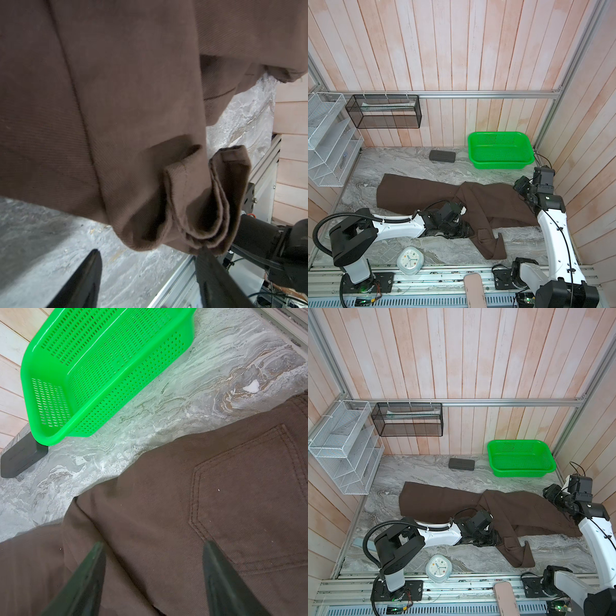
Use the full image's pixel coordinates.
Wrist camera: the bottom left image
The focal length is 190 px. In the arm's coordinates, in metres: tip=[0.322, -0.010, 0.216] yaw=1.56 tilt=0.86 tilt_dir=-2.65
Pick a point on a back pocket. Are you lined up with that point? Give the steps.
Back pocket: pixel (271, 496)
Going straight down, the gripper lands at: (208, 522)
Offset right in the image ≈ 0.063 m
Offset up in the image ≈ 0.026 m
Image right, in the arm's axes = (cos(yaw), sin(yaw)) = (cos(1.56), sin(1.56)) = (0.011, 1.000)
Image up, in the arm's axes = (-sin(yaw), cos(yaw)) = (-1.000, 0.011)
Move = offset right × image right + offset up × image up = 0.063 × (0.011, 1.000) + 0.026 × (-1.000, 0.011) = (-0.025, 0.063) m
Target = tip + move = (0.322, -0.010) + (-0.025, 0.063) = (0.297, 0.053) m
Length of the move = √((-0.025)² + 0.063²) = 0.068 m
Lined up (within 0.02 m)? 0.068 ≥ 0.02, so no
